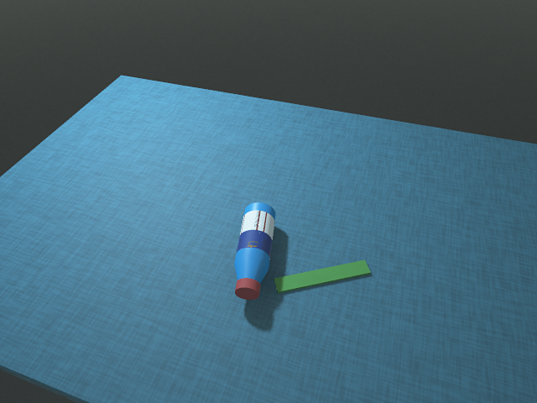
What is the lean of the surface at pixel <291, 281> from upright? about 90 degrees
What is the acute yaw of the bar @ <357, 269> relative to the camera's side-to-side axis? about 12 degrees
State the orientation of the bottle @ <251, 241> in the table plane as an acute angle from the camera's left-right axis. about 84 degrees
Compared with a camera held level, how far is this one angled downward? about 47 degrees
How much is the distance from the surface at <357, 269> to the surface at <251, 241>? about 15 cm
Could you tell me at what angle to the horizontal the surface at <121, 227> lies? about 0 degrees
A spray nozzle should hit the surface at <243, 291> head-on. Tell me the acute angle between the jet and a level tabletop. about 1 degree
